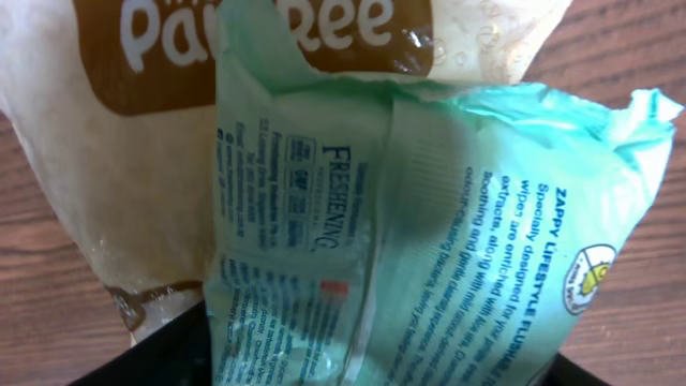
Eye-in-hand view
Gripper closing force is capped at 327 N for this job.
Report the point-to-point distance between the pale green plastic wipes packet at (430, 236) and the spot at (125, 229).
9.1 cm

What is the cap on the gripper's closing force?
The closing force is capped at 327 N.

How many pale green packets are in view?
There is one pale green packet in view.

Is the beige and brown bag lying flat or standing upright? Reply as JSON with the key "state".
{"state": "lying flat"}

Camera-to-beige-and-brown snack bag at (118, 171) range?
9.9 cm

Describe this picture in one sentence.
A pale green packet of wipes is held close to the camera between dark gripper fingers, with a beige and brown bag behind it on a brown wood-grain surface.

